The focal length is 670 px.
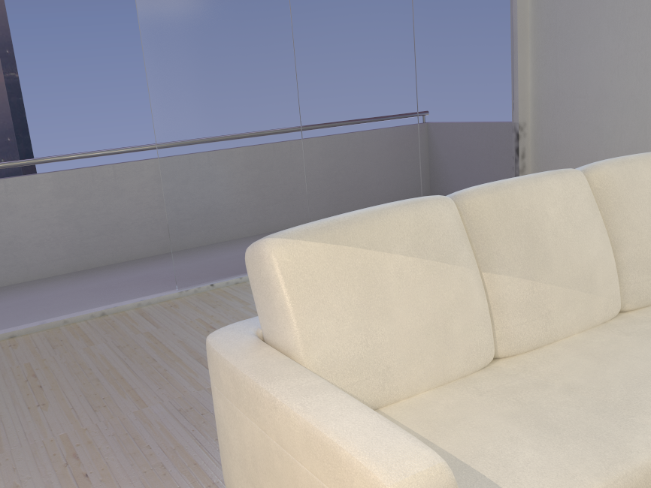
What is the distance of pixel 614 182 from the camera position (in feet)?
7.42

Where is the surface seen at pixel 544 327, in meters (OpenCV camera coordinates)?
(0.65, 0.25, 1.99)

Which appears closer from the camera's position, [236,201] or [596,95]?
[236,201]

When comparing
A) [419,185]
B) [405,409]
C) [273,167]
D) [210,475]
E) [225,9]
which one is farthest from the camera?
[419,185]

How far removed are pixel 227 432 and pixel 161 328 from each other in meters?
2.00

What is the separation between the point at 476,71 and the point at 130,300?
3102 millimetres

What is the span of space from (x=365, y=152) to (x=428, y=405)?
3240 millimetres

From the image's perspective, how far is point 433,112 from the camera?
501 cm

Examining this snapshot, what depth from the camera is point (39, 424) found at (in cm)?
259

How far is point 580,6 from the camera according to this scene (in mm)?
4939

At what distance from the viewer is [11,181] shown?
4546 millimetres

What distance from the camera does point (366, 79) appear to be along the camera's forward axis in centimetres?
465

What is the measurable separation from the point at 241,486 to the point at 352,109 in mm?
3364

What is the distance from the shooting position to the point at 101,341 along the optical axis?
3.46m

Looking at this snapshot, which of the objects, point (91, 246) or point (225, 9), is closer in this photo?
point (225, 9)

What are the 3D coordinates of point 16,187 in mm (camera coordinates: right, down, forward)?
(-2133, -392, 4571)

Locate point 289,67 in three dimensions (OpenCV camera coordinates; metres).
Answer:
(-0.23, -1.14, 4.33)

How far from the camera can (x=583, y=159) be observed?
16.9 feet

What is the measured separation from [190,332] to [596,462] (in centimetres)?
245

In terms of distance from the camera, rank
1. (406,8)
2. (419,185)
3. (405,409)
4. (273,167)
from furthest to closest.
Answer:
(419,185) > (406,8) > (273,167) > (405,409)

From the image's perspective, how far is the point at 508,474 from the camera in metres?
1.37

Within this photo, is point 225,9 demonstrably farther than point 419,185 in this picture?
No

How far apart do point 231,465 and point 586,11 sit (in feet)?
14.6
